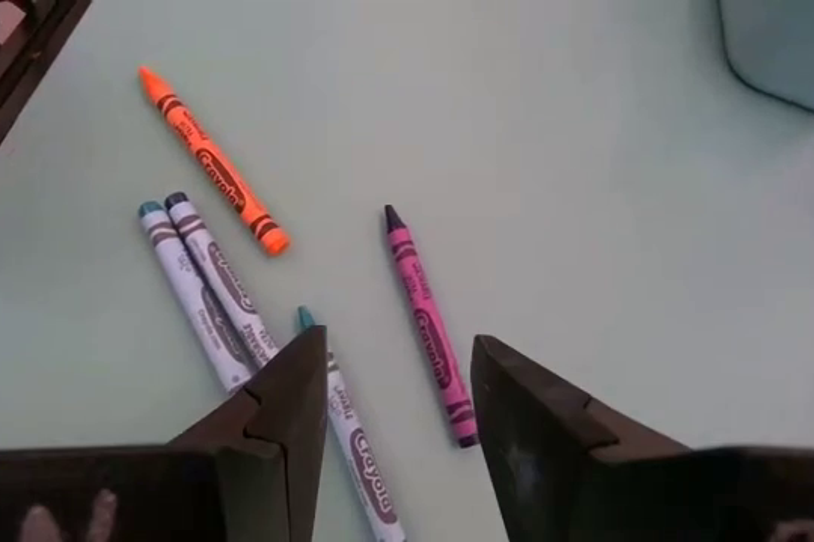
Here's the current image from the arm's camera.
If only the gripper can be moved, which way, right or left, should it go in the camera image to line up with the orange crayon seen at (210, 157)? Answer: Left
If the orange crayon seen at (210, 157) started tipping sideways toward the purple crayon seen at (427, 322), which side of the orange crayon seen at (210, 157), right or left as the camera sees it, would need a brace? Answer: Right
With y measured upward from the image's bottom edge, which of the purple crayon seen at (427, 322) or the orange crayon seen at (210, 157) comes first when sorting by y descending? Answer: The orange crayon
